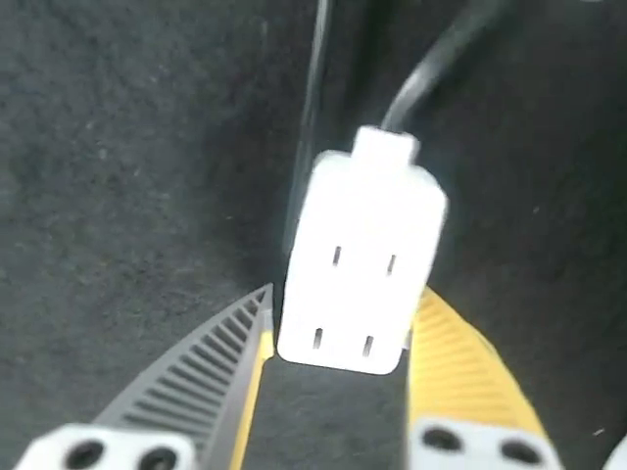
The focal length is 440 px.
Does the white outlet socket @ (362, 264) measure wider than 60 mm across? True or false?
False
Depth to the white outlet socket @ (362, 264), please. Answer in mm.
About 93 mm
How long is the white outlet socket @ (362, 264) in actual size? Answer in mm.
About 55 mm
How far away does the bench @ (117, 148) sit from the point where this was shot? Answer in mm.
About 106 mm
